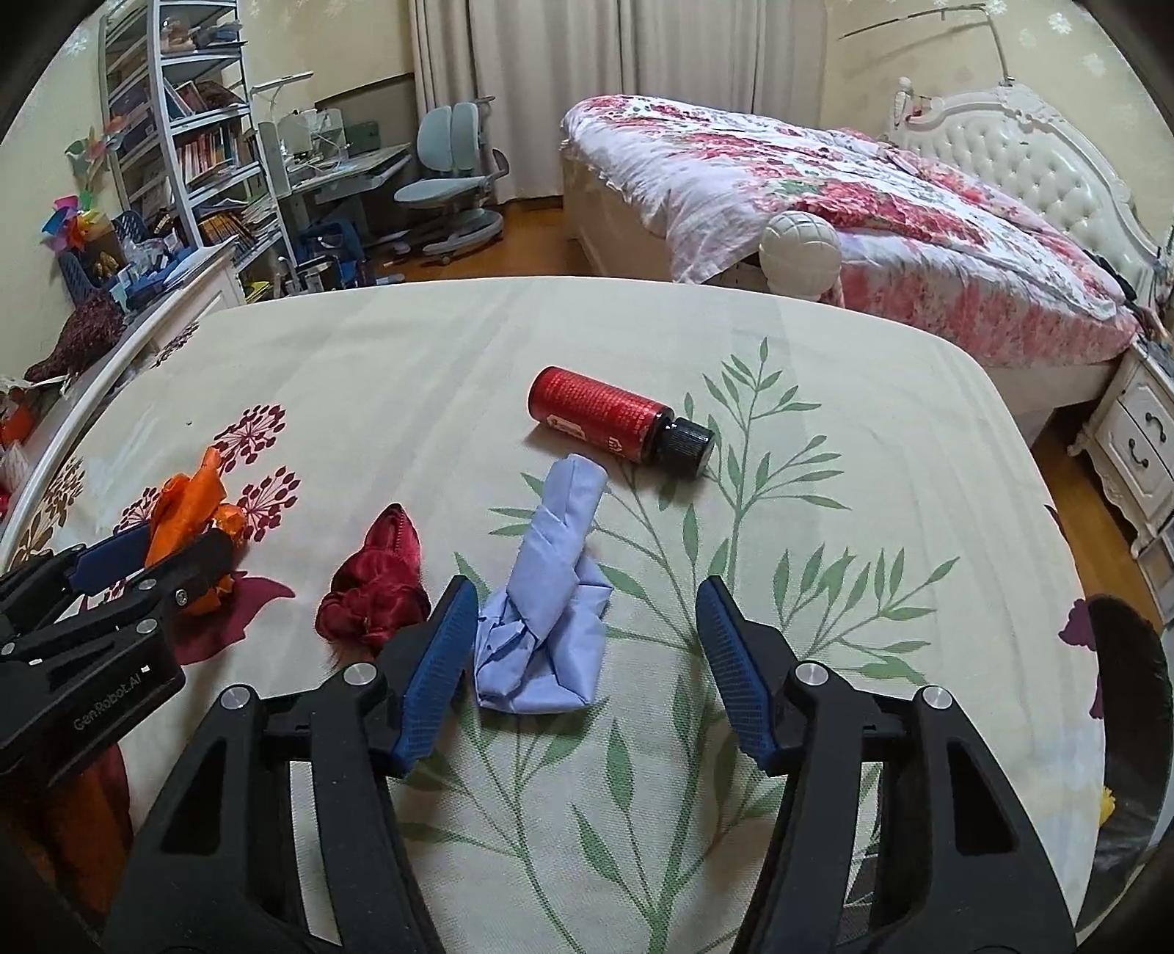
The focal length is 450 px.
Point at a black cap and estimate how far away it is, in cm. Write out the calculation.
Position in the image: (682, 445)
Endpoints: (671, 472), (694, 422)
Apparent size = √((694 − 671)² + (472 − 422)²) = 55 px
Actual size ≈ 1.9 cm
Distance = focal length × actual size ÷ apparent size = 450 × 1.9 ÷ 55 = 15.5 cm
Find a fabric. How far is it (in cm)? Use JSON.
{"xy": [540, 630], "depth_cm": 11.0}
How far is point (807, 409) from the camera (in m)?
0.188
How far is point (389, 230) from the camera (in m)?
2.218
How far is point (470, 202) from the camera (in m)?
1.941
